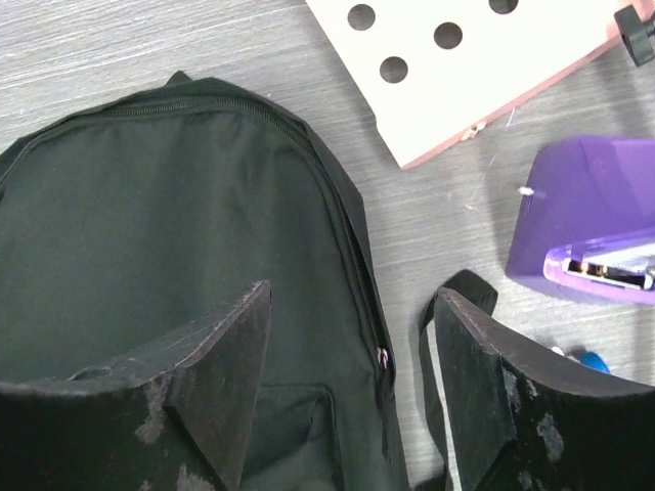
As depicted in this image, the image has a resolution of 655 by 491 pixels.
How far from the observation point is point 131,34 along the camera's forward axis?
15.08 inches

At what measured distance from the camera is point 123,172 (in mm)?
299

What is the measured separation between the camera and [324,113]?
1.161ft

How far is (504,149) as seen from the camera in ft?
1.08

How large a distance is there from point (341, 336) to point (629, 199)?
6.20 inches

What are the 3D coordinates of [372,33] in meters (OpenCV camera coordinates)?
(0.031, -0.146, 0.302)

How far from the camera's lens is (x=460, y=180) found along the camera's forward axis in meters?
0.34

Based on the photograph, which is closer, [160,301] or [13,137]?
[160,301]

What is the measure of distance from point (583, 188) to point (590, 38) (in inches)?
4.56

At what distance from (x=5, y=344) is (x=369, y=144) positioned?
0.30 meters

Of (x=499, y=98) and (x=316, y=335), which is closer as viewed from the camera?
(x=316, y=335)

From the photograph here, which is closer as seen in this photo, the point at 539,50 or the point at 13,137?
the point at 539,50

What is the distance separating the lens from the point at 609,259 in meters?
0.23

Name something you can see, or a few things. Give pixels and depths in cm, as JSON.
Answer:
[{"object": "bag", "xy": [127, 225], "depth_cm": 29.6}]

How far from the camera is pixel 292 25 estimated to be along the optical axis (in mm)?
359

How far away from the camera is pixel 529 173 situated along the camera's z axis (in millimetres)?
325

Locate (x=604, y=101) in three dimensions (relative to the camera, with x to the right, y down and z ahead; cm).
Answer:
(20.8, -10.8, 31.6)
